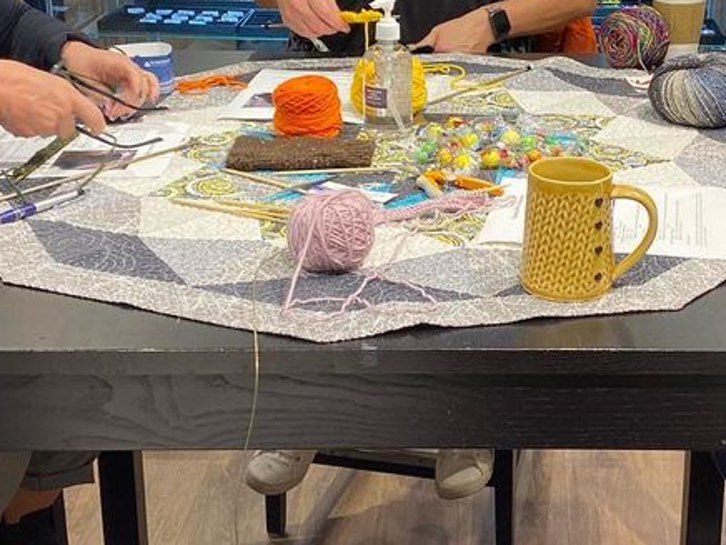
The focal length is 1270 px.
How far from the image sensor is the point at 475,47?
7.67ft

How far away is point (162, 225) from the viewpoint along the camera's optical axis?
1507mm

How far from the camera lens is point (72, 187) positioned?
1.64 m

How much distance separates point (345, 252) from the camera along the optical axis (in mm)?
1348

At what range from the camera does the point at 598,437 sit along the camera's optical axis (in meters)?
1.26

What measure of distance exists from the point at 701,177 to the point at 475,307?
0.50 m

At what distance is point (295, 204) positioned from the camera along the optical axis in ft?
4.90

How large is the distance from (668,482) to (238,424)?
66.2 inches

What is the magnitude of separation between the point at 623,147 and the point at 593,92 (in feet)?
0.97

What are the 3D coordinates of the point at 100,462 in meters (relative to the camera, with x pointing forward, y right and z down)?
(2.41, -0.47, 0.34)

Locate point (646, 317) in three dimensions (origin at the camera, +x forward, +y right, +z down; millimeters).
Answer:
(1268, 286, 45)

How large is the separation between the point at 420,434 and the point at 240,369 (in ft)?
0.63

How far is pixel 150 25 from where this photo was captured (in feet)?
12.0

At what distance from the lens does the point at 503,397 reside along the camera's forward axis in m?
1.25

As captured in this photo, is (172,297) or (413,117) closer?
(172,297)

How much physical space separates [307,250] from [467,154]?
1.32 ft

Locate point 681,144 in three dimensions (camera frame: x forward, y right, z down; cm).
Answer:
(175, 45, -18)

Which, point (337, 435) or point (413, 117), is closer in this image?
point (337, 435)

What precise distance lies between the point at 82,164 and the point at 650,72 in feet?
3.15

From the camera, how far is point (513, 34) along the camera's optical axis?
246 centimetres
